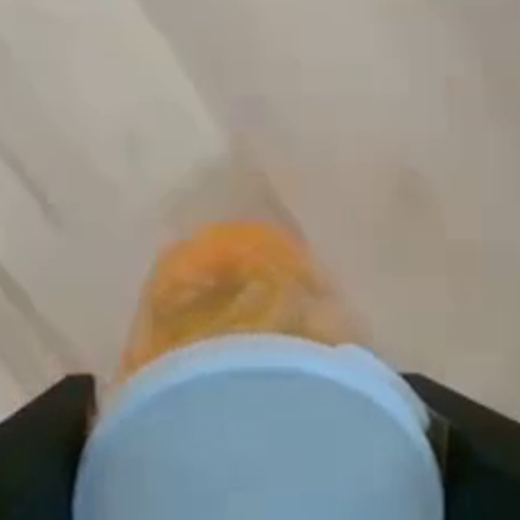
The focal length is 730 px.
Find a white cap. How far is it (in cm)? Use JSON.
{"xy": [261, 498], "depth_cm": 8.0}
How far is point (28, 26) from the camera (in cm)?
24.8
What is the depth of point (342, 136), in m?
0.262
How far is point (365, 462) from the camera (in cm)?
7.9
